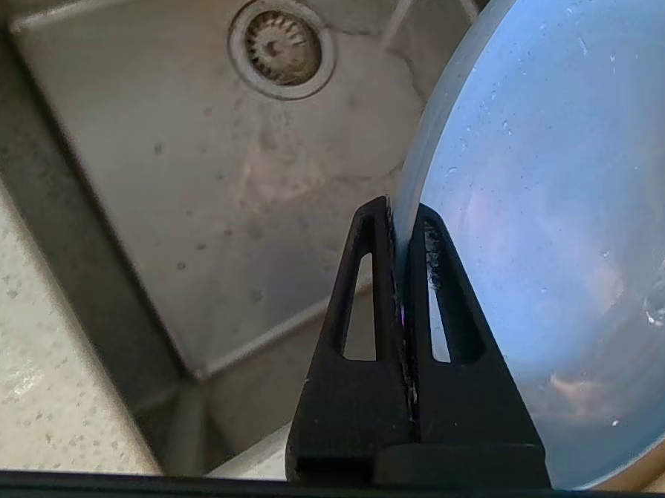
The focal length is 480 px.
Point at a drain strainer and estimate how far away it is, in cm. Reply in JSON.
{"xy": [281, 44], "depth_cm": 52.9}
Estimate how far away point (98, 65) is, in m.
0.472
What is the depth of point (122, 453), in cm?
24.9
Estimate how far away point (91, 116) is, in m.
0.466
